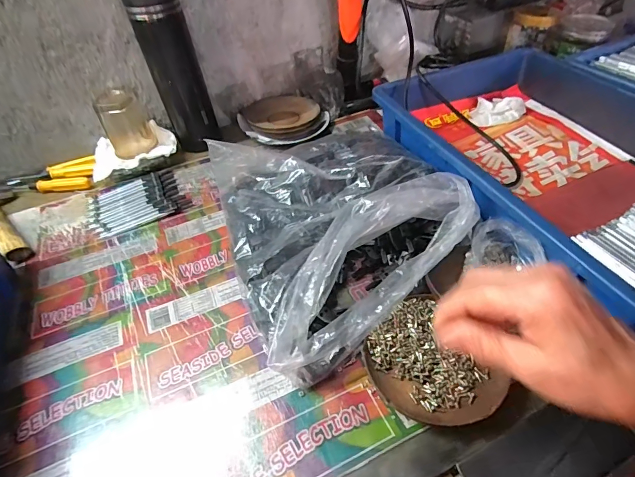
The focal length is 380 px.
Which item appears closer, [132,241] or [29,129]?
[132,241]

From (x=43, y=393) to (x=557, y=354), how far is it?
39.7 cm

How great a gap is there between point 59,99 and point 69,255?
0.23m

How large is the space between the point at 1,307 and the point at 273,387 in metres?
0.29

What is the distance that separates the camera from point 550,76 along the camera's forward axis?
1.852 feet

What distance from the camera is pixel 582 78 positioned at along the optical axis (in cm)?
51.8

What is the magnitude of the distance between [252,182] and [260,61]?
250mm

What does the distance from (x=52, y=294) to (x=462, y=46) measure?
2.333 feet

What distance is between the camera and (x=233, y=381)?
33.4 centimetres

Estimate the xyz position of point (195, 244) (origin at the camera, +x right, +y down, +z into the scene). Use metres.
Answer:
(-0.142, 0.008, 0.455)

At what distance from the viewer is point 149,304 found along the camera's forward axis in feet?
1.31

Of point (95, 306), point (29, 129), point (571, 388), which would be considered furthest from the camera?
point (29, 129)

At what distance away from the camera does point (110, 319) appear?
1.276 ft

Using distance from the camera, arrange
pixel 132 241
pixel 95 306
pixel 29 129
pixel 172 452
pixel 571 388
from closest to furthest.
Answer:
pixel 571 388
pixel 172 452
pixel 95 306
pixel 132 241
pixel 29 129

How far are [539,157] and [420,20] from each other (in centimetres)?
35.2

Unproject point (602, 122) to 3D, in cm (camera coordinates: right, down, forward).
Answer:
(39.4, -16.0, 51.1)

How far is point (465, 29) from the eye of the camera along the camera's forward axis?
0.65m

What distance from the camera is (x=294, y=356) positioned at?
0.31 metres

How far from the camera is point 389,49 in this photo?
651 millimetres

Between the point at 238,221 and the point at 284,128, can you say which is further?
the point at 284,128

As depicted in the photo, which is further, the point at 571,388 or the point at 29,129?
the point at 29,129

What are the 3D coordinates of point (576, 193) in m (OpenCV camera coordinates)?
(0.316, -0.054, 0.452)

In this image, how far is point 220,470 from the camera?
0.926 ft
